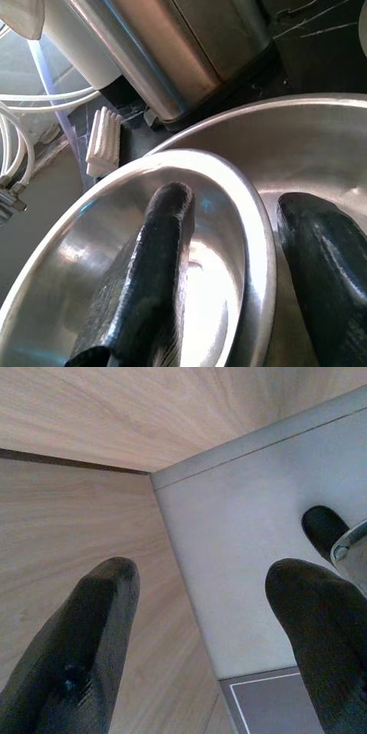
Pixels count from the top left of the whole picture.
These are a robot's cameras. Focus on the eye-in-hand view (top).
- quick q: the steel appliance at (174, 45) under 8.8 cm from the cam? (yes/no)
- No.
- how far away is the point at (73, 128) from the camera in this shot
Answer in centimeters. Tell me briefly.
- The distance between the lens and the point at (73, 128) is 39.8 cm.
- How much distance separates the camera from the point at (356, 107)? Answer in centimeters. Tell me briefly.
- The point at (356, 107) has a depth from the camera of 11.4 cm.
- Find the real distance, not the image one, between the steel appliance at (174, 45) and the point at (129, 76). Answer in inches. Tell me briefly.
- The distance separating the steel appliance at (174, 45) and the point at (129, 76) is roughly 1.7 in.
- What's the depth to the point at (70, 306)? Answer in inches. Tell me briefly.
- The z-distance from the camera to the point at (70, 306) is 5.8 in.
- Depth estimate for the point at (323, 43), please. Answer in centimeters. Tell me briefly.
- The depth of the point at (323, 43) is 20.6 cm.
